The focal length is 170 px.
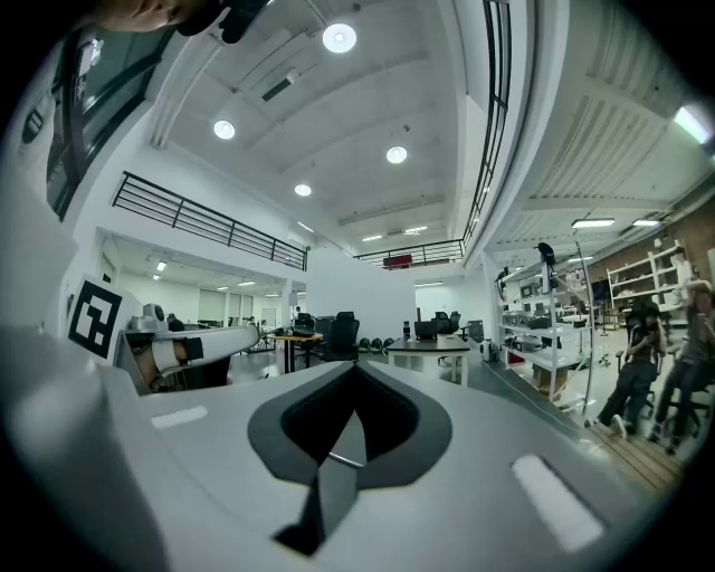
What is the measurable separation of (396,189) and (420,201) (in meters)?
1.361

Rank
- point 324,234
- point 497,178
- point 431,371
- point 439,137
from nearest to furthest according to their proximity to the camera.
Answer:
point 497,178 < point 431,371 < point 439,137 < point 324,234

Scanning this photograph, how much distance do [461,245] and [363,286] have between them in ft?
13.293

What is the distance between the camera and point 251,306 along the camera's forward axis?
8033mm

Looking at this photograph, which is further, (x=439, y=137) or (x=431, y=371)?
(x=439, y=137)

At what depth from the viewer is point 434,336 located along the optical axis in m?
2.021

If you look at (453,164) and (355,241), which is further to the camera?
(355,241)

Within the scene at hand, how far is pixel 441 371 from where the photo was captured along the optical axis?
2.587m

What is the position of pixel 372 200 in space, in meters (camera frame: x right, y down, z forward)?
(0.534, -3.358, 6.586)

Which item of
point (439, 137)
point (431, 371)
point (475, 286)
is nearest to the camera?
point (431, 371)

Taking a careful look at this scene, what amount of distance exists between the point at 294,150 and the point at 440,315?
231.06 inches

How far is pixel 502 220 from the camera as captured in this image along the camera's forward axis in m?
1.968

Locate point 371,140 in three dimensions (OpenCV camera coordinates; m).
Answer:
(0.332, -3.994, 3.940)

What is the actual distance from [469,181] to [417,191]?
2.014m

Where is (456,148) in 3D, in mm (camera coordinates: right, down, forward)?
(2335, -3227, 3106)

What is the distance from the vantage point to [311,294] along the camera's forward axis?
565.8cm

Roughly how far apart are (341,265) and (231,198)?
4.121 m

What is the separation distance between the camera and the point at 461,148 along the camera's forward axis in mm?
2984

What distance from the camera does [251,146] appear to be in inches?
143.83

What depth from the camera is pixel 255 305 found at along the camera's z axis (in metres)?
7.967

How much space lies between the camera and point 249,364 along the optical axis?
2927 mm

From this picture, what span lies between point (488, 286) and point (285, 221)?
668.7cm
